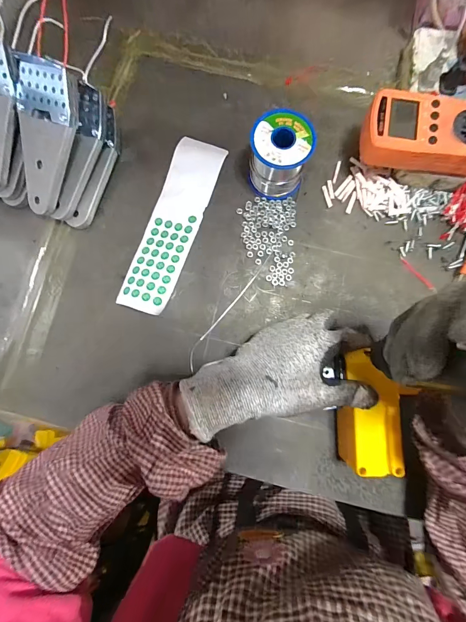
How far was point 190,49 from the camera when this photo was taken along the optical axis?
0.40 meters

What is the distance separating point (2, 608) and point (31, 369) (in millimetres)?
196

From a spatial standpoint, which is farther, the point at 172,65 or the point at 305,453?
the point at 172,65

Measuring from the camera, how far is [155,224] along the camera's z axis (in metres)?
0.35

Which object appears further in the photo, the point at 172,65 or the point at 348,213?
the point at 172,65

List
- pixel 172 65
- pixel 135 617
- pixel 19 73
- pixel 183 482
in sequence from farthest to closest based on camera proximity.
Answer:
pixel 172 65, pixel 19 73, pixel 135 617, pixel 183 482

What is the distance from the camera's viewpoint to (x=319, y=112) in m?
0.38

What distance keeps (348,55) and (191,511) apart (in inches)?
26.35

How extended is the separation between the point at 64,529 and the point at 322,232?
368mm

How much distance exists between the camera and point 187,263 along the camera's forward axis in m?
0.34

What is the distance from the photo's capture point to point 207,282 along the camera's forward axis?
34.2 cm

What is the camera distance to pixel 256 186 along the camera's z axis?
35.8 centimetres

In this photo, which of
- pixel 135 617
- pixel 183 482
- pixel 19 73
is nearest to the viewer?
pixel 183 482

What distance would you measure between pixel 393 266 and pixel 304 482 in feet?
0.85

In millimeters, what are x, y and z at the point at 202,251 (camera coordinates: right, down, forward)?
(-36, -69, 343)

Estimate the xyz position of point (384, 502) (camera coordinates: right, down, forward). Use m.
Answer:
(0.155, 0.196, 0.303)

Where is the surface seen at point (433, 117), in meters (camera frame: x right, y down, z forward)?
(0.201, -0.193, 0.297)

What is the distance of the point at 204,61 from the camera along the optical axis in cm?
39.1

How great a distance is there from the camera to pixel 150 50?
396 millimetres

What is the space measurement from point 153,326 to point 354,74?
410mm

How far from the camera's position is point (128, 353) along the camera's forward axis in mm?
335

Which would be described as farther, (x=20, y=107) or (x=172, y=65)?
(x=172, y=65)

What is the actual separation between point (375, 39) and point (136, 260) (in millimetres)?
428
